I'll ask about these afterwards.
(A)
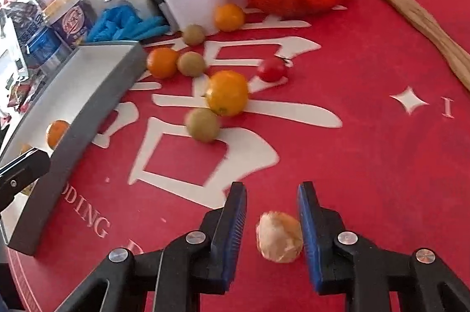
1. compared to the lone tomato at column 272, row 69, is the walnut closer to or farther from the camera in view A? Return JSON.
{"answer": "closer"}
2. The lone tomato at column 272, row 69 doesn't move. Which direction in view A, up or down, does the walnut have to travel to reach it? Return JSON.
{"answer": "up"}
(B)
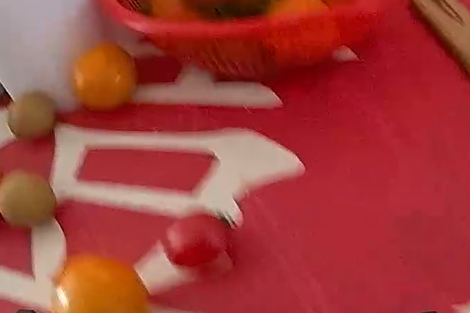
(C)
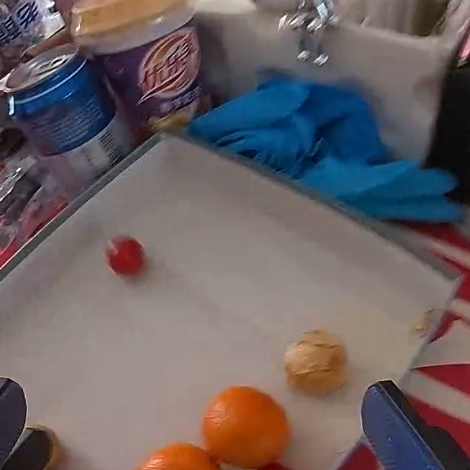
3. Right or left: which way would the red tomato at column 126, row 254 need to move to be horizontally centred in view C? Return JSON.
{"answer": "right"}
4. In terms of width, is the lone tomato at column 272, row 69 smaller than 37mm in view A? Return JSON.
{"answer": true}
